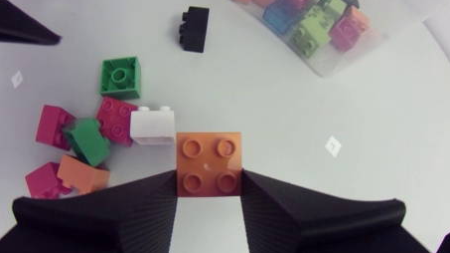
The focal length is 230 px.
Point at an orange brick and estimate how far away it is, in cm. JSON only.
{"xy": [210, 162], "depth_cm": 10.3}
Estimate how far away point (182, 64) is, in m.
0.206
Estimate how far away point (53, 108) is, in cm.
14.9
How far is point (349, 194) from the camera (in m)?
0.186
